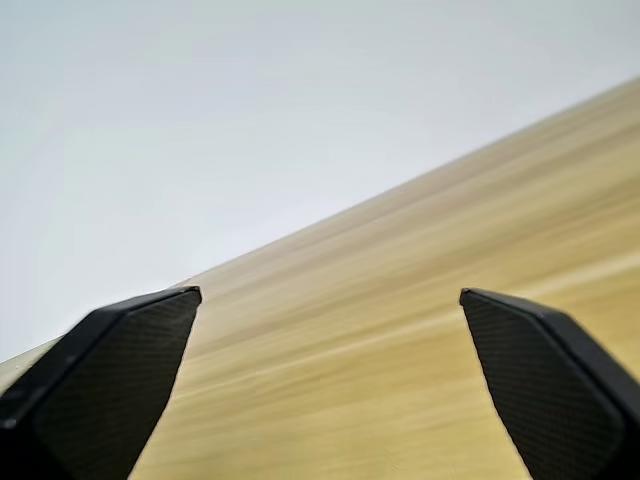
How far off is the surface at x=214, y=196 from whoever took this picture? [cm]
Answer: The depth is 56.7 centimetres.
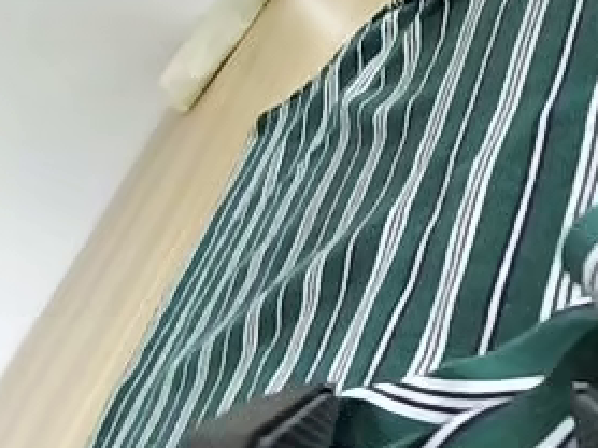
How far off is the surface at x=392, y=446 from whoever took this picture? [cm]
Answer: The depth is 12.5 centimetres.
